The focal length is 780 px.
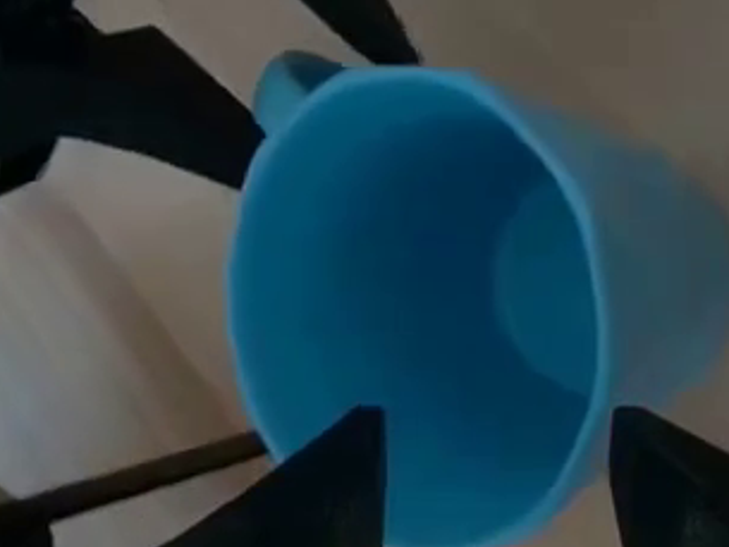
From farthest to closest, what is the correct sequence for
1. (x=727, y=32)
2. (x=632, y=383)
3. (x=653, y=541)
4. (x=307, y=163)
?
(x=727, y=32), (x=307, y=163), (x=632, y=383), (x=653, y=541)

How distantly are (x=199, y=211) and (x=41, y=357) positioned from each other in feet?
0.523

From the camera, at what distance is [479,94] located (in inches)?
4.77

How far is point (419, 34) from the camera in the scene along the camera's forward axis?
0.817 ft

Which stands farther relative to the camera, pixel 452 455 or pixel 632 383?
pixel 452 455

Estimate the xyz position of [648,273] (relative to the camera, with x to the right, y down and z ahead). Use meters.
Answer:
(0.048, 0.000, 0.126)

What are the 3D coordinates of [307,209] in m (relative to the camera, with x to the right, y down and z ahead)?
(-0.012, -0.014, 0.170)

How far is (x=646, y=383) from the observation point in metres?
0.132

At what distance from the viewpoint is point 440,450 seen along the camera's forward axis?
17.4 centimetres

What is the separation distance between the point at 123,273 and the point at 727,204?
27.4cm

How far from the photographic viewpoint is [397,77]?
0.133 m

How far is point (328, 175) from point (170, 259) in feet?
0.636

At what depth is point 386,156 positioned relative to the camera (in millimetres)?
170

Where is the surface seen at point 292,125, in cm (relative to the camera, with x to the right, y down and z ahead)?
(-1.3, -2.8, 15.2)

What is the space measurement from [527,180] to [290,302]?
76 millimetres

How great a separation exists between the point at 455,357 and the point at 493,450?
0.035 metres

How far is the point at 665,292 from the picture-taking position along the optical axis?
0.133m

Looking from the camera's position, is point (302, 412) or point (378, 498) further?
point (302, 412)

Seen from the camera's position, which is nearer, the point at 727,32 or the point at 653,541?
the point at 653,541

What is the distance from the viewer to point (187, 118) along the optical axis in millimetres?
195

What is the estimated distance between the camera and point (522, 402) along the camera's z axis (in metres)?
0.202

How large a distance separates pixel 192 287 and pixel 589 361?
0.186m

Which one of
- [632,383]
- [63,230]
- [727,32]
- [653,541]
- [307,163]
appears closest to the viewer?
[653,541]
